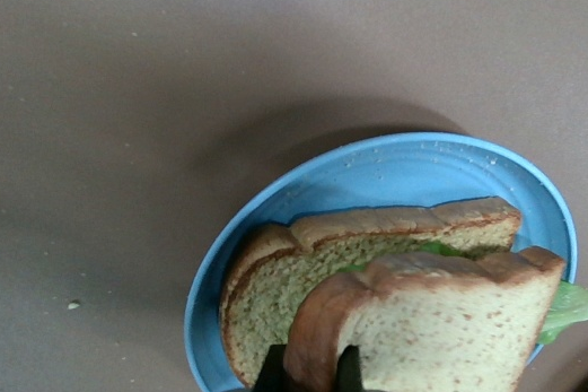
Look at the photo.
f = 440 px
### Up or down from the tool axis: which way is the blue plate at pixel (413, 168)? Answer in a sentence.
In the gripper's own frame, pointing straight at the blue plate at pixel (413, 168) requires the gripper to move up.

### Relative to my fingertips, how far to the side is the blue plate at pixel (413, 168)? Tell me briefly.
1.7 in to the right, roughly.

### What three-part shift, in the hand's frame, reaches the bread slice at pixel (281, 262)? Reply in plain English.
About 0.6 in to the left, 1.4 in up and 1.1 in forward.

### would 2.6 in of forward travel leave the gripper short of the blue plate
No

